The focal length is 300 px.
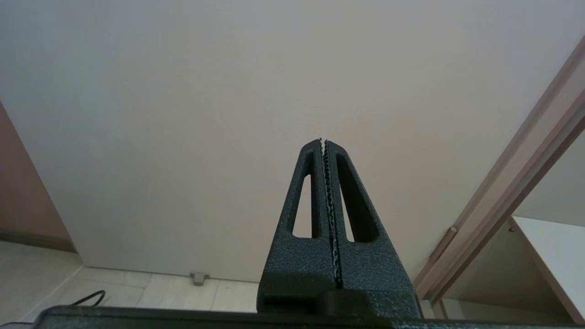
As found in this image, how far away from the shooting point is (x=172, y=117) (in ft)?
1.71

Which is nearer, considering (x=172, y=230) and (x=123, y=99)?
(x=123, y=99)

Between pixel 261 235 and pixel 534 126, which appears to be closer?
pixel 534 126

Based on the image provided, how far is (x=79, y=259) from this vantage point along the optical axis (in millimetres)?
850

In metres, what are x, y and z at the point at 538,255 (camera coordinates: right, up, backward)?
(0.444, -0.162, -0.525)

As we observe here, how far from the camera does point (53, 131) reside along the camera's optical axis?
554 millimetres

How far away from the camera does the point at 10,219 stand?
83.3cm

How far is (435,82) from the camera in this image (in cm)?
45.9

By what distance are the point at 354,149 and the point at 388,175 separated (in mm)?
96

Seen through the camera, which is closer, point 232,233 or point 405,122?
point 405,122

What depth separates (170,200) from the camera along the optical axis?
65.3cm

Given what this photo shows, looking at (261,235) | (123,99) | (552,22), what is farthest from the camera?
(261,235)

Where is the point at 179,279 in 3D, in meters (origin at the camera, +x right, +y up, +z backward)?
(-0.326, -0.325, -0.837)

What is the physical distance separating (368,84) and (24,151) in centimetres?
77.4

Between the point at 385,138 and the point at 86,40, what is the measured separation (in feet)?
1.68

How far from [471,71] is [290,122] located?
294 millimetres

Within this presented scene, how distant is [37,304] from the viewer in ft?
2.46

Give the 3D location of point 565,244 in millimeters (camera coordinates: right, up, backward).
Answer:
(510, -146, -543)

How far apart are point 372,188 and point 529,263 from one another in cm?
41.9

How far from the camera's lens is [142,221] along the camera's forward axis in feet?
2.30

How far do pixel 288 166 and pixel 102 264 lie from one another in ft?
2.14

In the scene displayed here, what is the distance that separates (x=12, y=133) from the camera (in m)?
0.64

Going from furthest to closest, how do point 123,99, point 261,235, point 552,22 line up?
point 261,235
point 123,99
point 552,22
